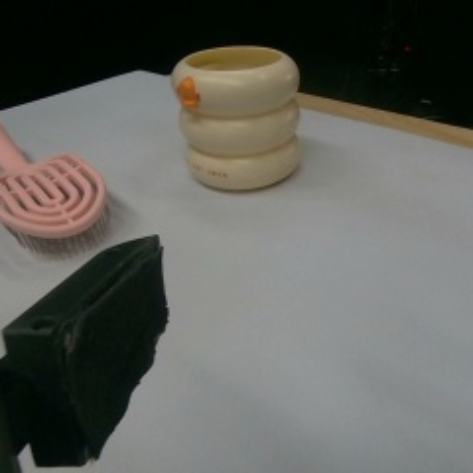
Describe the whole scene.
A pale tabletop holds a cream, ring-shaped container with a small orange detail, and a pink hairbrush lies at the left. A dark gripper finger reaches in from the lower left. The background is very dark, with a strip of wood-coloured edging along the far side of the table.
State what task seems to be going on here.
A gripper seems to be positioned over a tabletop to handle the items on it, though it isn't clear which one.
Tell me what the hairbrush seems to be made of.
Plastic
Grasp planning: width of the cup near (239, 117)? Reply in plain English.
The cup near (239, 117): about 9.4 centimetres.
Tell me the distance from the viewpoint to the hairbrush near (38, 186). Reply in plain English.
Estimated at 31.6 centimetres.
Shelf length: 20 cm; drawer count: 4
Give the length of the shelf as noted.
20 cm
